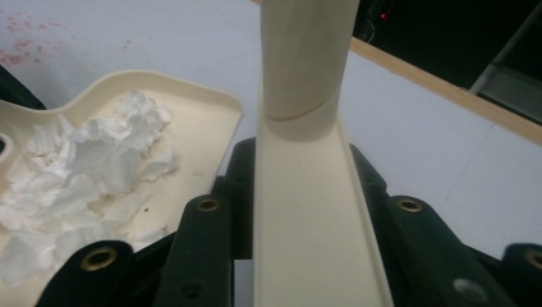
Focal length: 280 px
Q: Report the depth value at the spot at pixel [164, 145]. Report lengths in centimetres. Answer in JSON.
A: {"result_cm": 19.8}
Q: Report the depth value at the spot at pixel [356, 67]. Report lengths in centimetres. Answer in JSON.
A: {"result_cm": 33.5}
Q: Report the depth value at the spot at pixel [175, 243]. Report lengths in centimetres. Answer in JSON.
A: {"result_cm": 5.9}
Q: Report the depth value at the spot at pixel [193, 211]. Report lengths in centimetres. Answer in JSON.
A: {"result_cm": 7.0}
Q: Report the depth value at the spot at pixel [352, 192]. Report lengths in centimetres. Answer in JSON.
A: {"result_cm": 7.9}
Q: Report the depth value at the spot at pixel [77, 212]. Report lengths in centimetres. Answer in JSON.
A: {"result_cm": 15.1}
